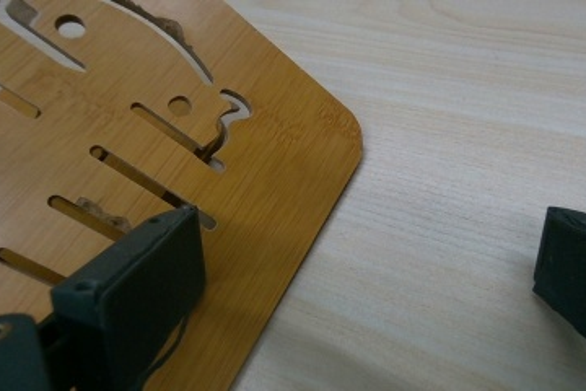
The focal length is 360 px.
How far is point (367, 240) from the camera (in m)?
0.114
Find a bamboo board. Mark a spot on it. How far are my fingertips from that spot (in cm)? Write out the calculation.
Where the fingertips would meet: pixel (364, 215), depth ≈ 11.2 cm
Bamboo board: pixel (74, 132), depth ≈ 8.1 cm
Forward = object depth - fingertip depth = 8.1 - 11.2 = -3.1 cm
Right of the fingertips ≈ -6.9 cm
Down from the fingertips ≈ -2.1 cm
Straight-line distance = sqrt(forward^2 + right^2 + down^2) = sqrt((-3.1)^2 + (-6.9)^2 + (-2.1)^2) = 7.9 cm
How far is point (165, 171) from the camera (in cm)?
8.7
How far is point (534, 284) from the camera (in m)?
0.096
